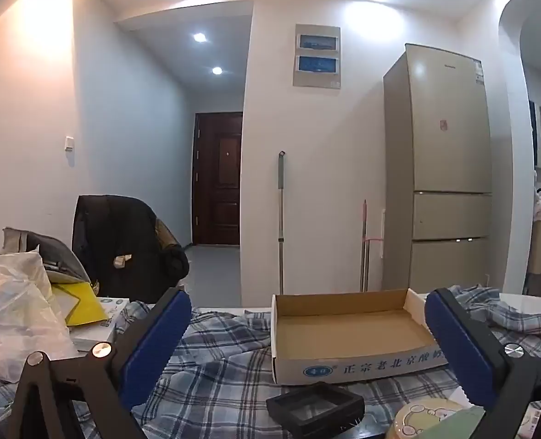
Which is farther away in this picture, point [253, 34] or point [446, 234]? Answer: Point [253, 34]
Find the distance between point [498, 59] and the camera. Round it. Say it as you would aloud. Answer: One hundred twenty centimetres
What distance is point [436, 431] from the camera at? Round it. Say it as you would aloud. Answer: Thirteen centimetres
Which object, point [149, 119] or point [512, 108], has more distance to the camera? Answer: Point [149, 119]
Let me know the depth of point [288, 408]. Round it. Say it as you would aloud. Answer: Twenty-four centimetres
